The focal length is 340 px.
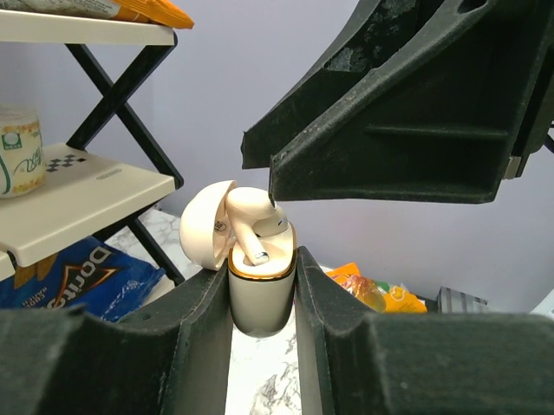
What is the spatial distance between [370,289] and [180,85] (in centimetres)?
59.3

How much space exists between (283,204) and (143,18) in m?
0.481

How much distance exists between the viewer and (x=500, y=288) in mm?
672

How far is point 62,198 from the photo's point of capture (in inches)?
16.75

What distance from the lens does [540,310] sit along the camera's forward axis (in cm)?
65.3

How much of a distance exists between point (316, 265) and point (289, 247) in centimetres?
1.1

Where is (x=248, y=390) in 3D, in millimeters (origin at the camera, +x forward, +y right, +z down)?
(73, -6, 40)

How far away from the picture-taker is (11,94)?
30.09 inches

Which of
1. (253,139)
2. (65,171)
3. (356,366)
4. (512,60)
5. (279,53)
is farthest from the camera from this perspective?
(279,53)

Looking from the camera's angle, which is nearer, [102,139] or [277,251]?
[277,251]

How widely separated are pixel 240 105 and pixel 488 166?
66.5cm

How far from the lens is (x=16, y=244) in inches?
12.87

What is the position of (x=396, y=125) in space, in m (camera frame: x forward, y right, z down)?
(0.111, 0.039, -0.027)

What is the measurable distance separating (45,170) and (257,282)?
47.7 centimetres

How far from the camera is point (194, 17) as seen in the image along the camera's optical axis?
696 millimetres

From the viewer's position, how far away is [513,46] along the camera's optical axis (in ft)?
0.341

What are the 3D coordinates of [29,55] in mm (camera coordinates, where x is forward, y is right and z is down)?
(733, -532, -329)

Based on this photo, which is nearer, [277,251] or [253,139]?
[277,251]

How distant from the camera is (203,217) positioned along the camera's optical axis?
4.14 inches

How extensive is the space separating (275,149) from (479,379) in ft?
0.401

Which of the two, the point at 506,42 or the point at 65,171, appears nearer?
the point at 506,42

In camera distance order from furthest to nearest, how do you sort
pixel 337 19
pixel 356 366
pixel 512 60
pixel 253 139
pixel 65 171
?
pixel 337 19, pixel 65 171, pixel 253 139, pixel 512 60, pixel 356 366

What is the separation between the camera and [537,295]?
0.651 m
